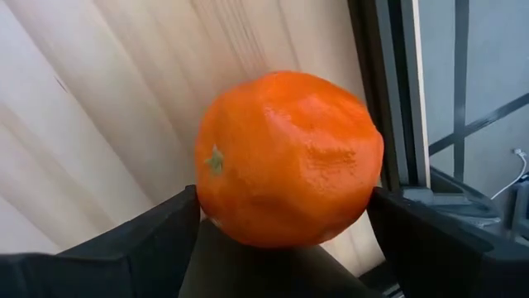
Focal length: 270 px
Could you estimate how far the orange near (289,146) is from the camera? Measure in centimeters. 7.8
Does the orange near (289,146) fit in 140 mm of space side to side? yes
